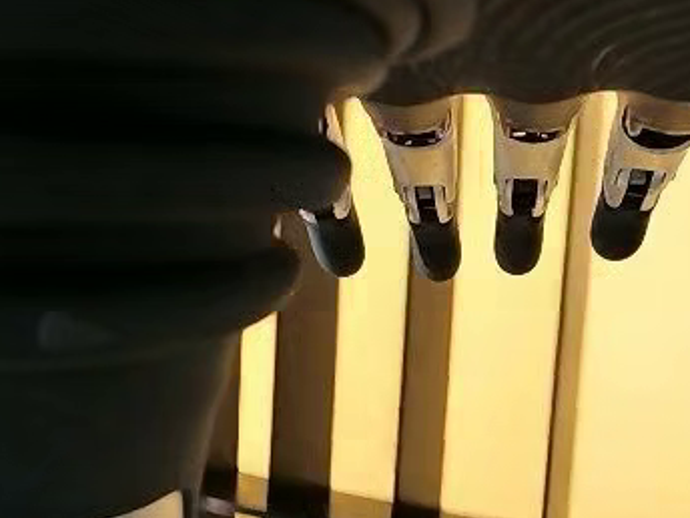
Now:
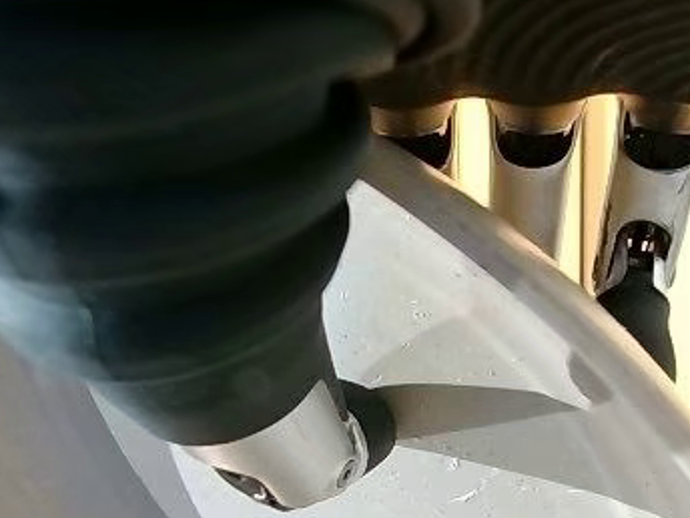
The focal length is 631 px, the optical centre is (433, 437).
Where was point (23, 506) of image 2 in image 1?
hidden
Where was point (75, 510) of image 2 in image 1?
hidden
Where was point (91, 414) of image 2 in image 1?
hidden
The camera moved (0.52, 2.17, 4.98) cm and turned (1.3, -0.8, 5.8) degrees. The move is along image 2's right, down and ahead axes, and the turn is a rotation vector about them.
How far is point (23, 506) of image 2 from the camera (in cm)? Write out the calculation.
Same point in image 1: hidden, so can't triangulate
Estimated depth ≈ 18.7 cm
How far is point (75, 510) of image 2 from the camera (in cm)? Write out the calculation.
Same point in image 1: hidden, so can't triangulate
Estimated depth ≈ 19.6 cm
